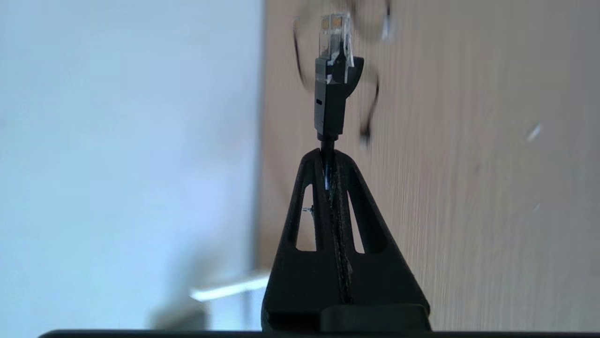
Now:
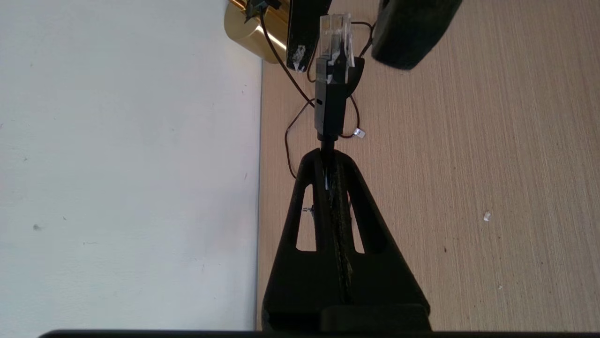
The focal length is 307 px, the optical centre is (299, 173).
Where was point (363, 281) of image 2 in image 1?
on the gripper
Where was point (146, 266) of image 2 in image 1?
[144, 171]
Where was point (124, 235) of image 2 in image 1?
[117, 135]
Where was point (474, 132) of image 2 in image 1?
[530, 33]
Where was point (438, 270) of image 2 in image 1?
[461, 187]
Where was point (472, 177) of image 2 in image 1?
[517, 87]
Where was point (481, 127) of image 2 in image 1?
[540, 27]
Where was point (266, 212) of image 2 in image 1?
[271, 124]
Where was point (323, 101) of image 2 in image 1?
on the gripper
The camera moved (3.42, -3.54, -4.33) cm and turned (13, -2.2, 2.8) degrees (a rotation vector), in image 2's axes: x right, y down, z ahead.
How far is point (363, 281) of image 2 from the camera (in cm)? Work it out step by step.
In image 1: it moves with the camera, so can't triangulate
Depth: about 7.6 cm
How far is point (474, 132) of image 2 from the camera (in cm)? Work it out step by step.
In image 1: (530, 33)
Lens distortion: small
With the camera's turn undone = (530, 33) rotated by (-13, 2.2, -2.8) degrees = (525, 97)
Parallax in x = 525 - 474 = 51 px
Pixels from centre = 525 - 299 = 226 px
Depth = (focal length * move right - pixels from centre * move ahead) / parallax = (307 * 3.42 - 226 * (-4.33)) / 51 = (1049.94 - (-978.58)) / 51 = 2028.52 / 51 = 39.8 cm
